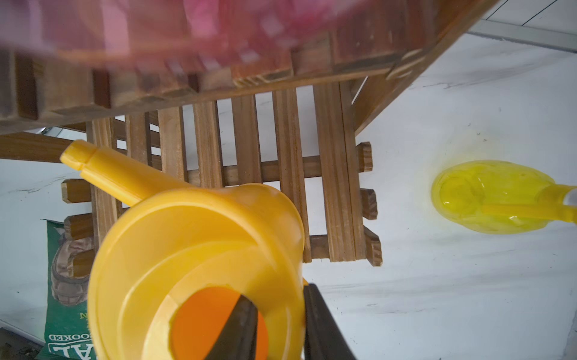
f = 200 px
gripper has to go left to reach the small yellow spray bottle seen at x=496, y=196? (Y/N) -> N
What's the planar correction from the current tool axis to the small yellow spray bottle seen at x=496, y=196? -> Go 23.4 cm right and 2.5 cm down.
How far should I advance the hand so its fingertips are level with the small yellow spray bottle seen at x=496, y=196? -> Something like 12.9 cm.
